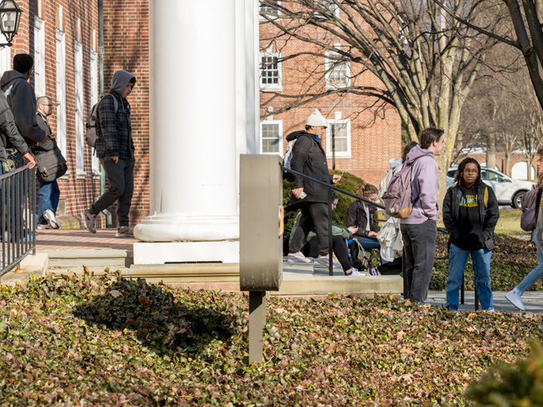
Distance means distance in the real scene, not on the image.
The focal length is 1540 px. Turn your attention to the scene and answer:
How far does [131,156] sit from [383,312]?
539 centimetres

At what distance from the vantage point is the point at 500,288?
77.6 feet

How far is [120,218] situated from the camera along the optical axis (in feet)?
61.4

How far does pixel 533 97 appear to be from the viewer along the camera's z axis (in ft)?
232

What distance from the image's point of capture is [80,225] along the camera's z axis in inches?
1234

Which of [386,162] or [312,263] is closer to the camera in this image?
[312,263]

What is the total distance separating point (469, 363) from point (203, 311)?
2.26 m

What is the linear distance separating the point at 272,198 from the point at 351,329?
3.51 metres

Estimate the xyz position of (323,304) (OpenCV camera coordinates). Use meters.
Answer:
(0.47, 0.92, 13.97)

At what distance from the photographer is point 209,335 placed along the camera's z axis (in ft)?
38.4

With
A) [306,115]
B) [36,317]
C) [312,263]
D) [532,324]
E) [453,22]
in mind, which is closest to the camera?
[36,317]

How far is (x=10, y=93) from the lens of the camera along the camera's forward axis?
15829 millimetres

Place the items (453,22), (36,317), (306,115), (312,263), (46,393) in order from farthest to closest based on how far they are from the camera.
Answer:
(306,115) > (453,22) > (312,263) > (36,317) > (46,393)

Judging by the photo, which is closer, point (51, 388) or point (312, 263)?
point (51, 388)

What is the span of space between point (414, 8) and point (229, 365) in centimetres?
2801

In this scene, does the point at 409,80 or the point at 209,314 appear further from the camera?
the point at 409,80

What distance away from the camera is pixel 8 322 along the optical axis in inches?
417

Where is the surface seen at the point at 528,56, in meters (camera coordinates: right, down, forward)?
(3.80, -2.17, 22.69)

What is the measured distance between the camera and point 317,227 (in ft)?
55.5

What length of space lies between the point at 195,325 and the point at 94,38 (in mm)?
24733

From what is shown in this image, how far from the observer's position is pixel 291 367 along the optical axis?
10.5m

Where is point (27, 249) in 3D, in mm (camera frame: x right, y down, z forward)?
(-2227, 420, 14068)

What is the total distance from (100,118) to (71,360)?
7694 mm
